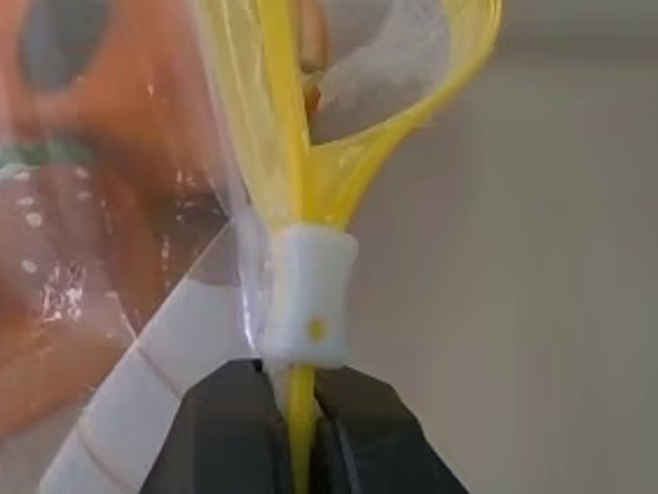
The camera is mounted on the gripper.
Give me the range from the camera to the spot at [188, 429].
7.5cm.
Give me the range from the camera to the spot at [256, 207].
9.7cm.
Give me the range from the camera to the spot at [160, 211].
16.1cm.
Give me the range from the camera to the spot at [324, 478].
7.5cm.
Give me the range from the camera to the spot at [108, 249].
15.8cm.
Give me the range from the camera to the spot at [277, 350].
8.6cm.
